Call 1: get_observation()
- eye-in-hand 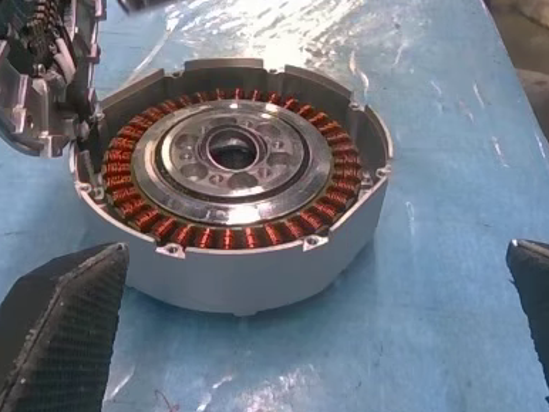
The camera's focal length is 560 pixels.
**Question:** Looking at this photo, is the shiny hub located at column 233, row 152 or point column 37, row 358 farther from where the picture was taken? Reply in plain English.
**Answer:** Of the shiny hub located at column 233, row 152 and point column 37, row 358, the camera is farther from the shiny hub located at column 233, row 152.

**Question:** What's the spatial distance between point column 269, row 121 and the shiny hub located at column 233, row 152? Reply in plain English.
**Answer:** The real-world distance between point column 269, row 121 and the shiny hub located at column 233, row 152 is approximately 0.7 inches.

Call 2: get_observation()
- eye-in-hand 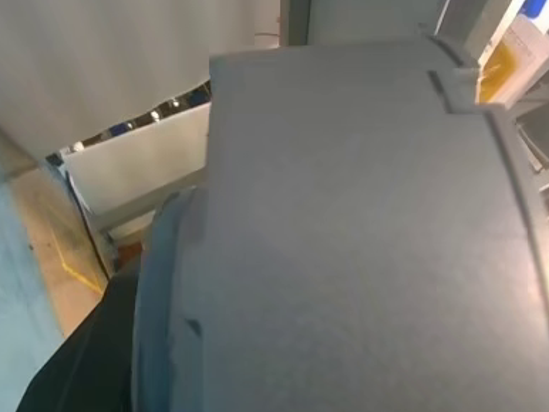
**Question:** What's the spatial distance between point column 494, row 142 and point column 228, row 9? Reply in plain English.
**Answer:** Between point column 494, row 142 and point column 228, row 9, the distance is 32.2 inches.

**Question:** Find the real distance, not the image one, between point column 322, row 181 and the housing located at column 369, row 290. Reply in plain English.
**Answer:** The straight-line distance between point column 322, row 181 and the housing located at column 369, row 290 is 0.5 inches.

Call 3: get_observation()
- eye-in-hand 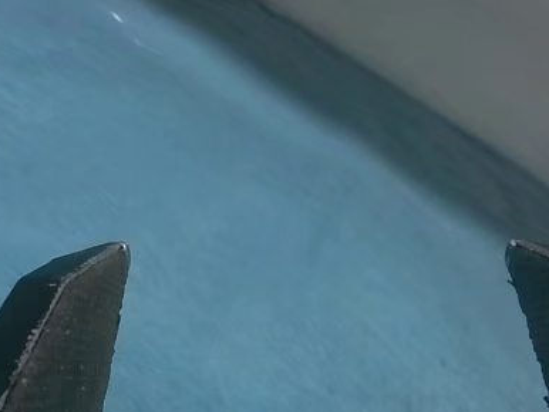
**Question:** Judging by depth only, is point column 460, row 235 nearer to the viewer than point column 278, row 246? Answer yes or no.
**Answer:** no

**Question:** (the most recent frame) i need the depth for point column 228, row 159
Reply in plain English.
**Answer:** The scene depth at point column 228, row 159 is 12.0 inches.

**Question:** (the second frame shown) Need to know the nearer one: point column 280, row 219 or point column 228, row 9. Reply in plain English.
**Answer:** From the camera's viewpoint, the closer of point column 280, row 219 and point column 228, row 9 is point column 280, row 219.

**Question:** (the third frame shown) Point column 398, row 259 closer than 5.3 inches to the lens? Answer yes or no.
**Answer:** no

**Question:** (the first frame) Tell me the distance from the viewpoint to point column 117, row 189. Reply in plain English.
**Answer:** The scene depth at point column 117, row 189 is 6.0 inches.

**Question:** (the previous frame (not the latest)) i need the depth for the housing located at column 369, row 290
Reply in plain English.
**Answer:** The housing located at column 369, row 290 sits 2.3 inches from the camera.

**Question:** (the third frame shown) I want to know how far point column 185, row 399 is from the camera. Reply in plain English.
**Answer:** Point column 185, row 399 sits 6.7 inches from the camera.

